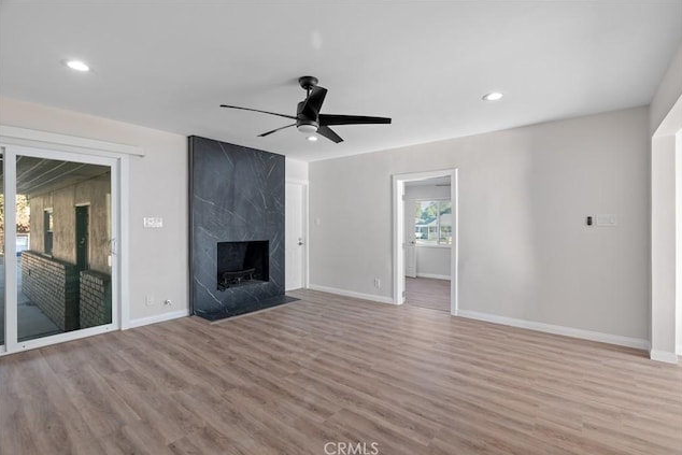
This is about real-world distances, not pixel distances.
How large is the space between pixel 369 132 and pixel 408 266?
4610 mm

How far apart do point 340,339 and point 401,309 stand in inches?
63.1

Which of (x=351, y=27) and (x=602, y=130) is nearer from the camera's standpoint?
(x=351, y=27)

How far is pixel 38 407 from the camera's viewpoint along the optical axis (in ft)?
7.49

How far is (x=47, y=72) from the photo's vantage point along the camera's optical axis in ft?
8.50

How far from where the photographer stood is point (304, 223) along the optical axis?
252 inches

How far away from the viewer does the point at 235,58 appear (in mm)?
2375

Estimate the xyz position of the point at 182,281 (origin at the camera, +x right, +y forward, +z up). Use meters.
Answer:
(-2.20, 4.50, -0.75)

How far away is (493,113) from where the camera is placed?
3.53 metres

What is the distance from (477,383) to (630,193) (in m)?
2.63

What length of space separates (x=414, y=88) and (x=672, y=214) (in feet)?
8.80

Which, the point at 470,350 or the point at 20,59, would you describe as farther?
the point at 470,350

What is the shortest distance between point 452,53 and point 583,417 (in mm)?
2635

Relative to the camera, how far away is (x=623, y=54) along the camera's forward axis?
2.31 metres

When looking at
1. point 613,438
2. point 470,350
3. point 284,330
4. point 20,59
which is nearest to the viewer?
point 613,438

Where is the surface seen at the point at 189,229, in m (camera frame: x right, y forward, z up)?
(-2.11, 4.54, -0.03)

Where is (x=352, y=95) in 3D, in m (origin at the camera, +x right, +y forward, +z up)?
(0.10, 3.02, 1.22)

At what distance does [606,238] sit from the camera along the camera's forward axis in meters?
3.53

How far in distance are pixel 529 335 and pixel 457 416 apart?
84.0 inches

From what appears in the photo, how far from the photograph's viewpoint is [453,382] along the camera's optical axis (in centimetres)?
265

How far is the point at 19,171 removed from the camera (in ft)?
10.8

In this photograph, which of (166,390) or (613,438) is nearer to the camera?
(613,438)

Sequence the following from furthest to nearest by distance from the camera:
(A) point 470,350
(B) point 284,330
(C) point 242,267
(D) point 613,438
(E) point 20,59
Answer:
(C) point 242,267 → (B) point 284,330 → (A) point 470,350 → (E) point 20,59 → (D) point 613,438
